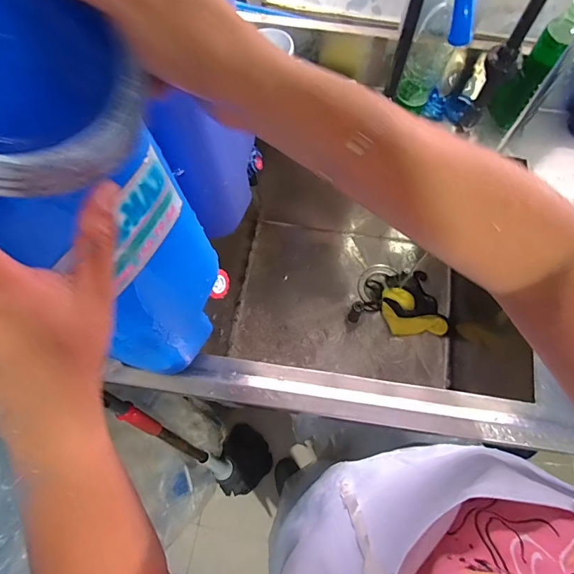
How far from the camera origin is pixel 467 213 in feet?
0.768

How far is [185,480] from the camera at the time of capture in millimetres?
1010

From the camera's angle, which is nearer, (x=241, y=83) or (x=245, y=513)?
(x=241, y=83)

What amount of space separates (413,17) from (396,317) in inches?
23.92

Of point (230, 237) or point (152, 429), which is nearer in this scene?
point (152, 429)

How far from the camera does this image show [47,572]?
0.252 metres

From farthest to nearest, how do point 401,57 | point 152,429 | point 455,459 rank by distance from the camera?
point 152,429 > point 401,57 > point 455,459

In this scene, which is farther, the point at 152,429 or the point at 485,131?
the point at 152,429

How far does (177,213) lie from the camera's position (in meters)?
0.340

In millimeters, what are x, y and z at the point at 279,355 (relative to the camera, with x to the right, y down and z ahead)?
(-17, 161, 926)

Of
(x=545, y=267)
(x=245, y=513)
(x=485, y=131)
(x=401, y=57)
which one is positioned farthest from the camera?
(x=245, y=513)

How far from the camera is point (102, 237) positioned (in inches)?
7.82

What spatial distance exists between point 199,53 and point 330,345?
0.802 meters

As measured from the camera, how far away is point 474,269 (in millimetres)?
269

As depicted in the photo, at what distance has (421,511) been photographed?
0.913 feet

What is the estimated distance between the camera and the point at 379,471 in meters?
0.394

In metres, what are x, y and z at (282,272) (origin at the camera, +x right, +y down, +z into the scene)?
(-0.011, -0.035, 1.010)

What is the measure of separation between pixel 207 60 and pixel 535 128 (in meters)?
0.739

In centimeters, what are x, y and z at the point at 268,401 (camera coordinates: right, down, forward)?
(-2.4, 15.9, 54.6)

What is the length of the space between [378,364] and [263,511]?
2.354 ft

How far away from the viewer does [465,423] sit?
0.536 metres

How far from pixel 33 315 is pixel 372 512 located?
0.901 ft

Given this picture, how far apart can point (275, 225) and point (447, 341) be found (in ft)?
1.681
